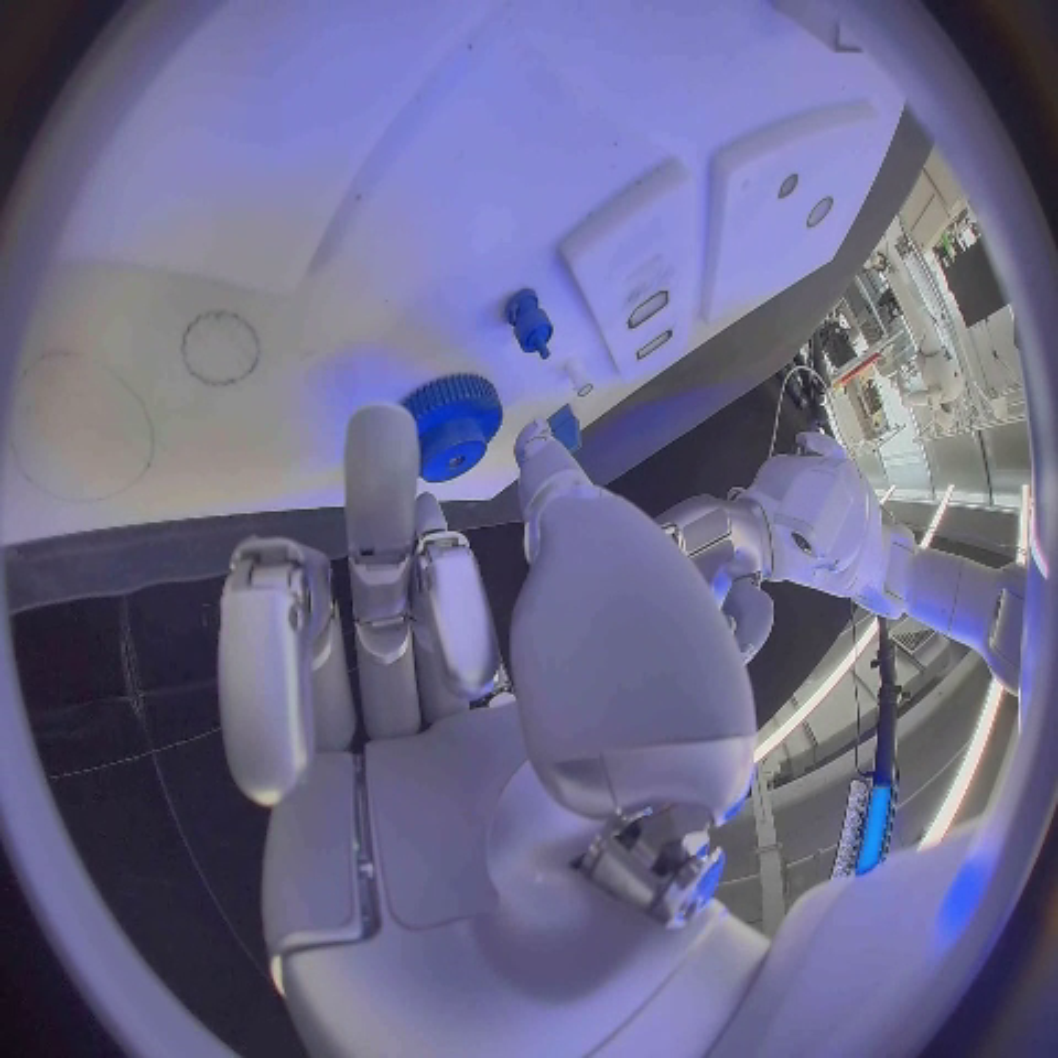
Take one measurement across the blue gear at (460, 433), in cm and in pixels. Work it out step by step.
True size ~ 4.1 cm
Edges: (446, 376), (469, 468)
Apparent size = sqrt((469 - 446)**2 + (468 - 376)**2) = 95 px
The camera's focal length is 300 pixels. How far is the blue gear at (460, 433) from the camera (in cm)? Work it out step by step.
Distance from the camera = focal length * true size / apparent size = 300 * 4.1 / 95 = 12.9 cm
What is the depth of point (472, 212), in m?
0.064
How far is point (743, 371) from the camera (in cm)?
32.7
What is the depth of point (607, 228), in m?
0.080
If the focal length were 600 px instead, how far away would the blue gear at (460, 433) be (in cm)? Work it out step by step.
Distance from the camera = focal length * true size / apparent size = 600 * 4.1 / 95 = 25.9 cm
